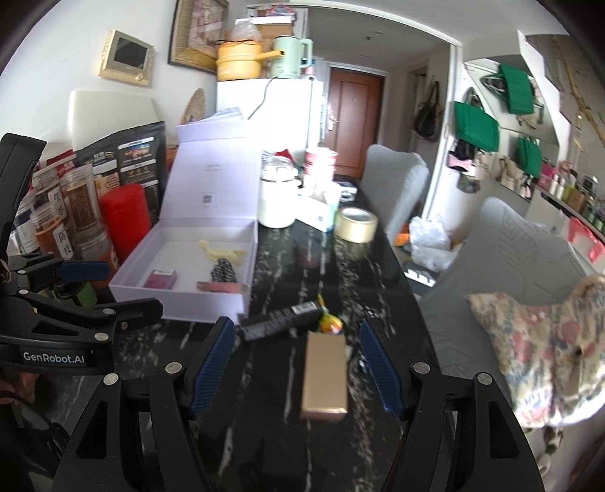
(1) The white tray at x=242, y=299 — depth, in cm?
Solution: 29.5 centimeters
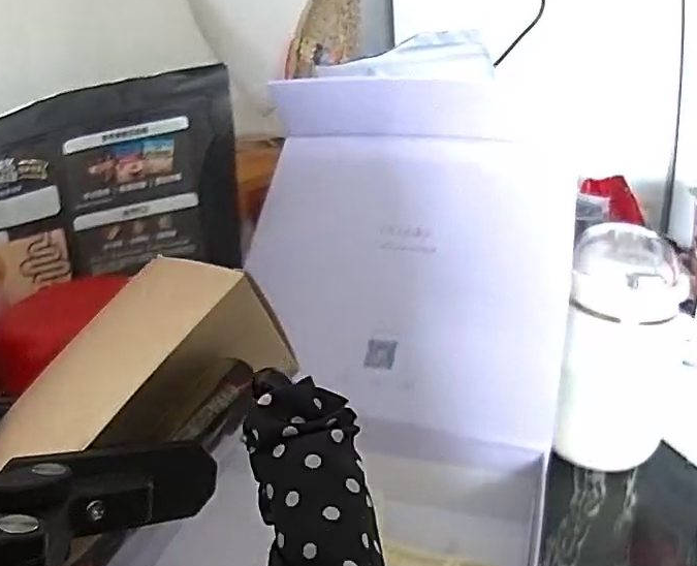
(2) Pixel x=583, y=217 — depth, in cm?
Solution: 70.5 centimeters
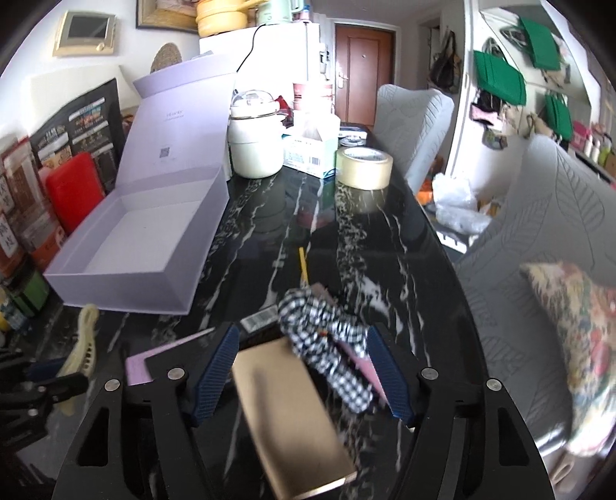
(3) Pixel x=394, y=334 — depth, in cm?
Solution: 19.0 centimeters
